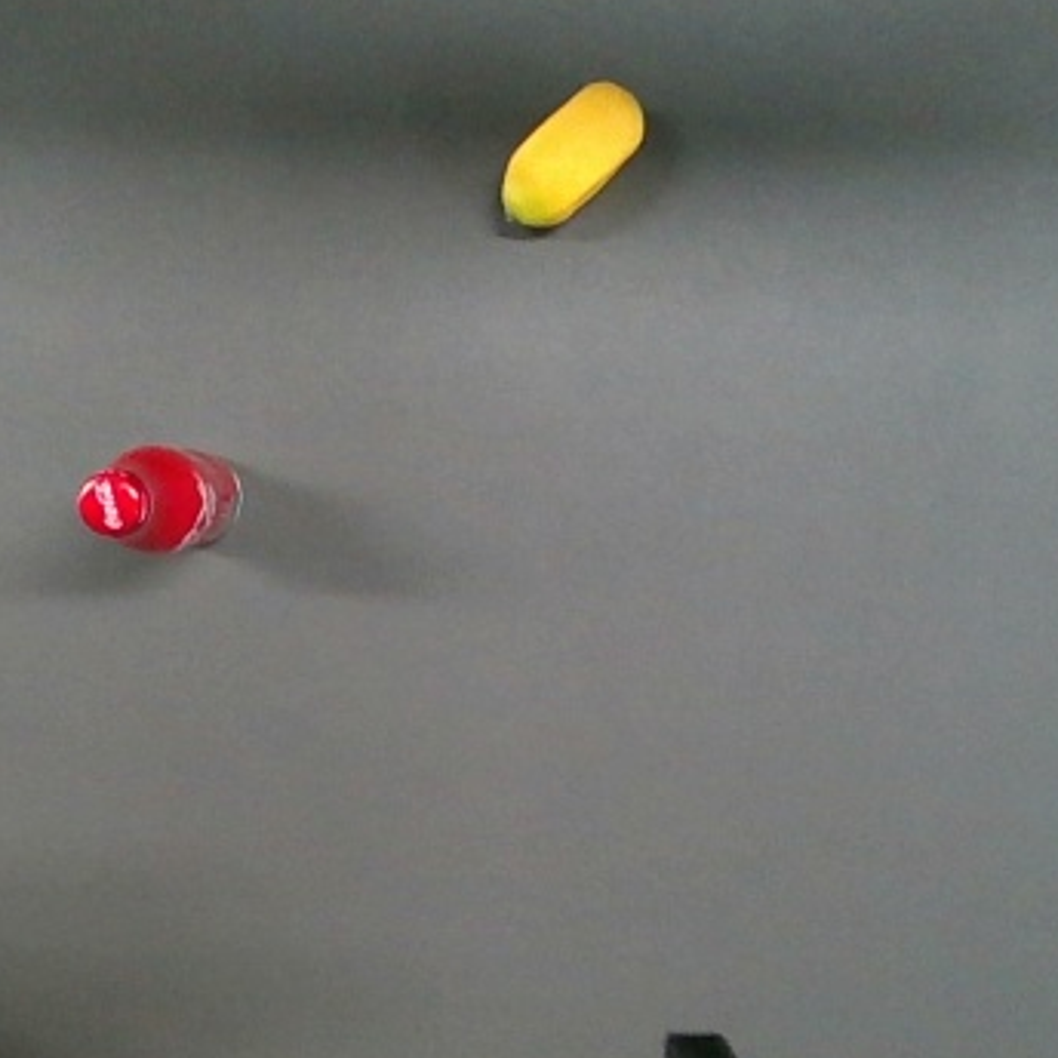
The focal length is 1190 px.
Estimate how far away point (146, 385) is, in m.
0.67
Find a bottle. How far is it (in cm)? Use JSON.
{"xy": [161, 496], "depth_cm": 51.7}
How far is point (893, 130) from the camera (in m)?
0.64
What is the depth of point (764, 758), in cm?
68.8
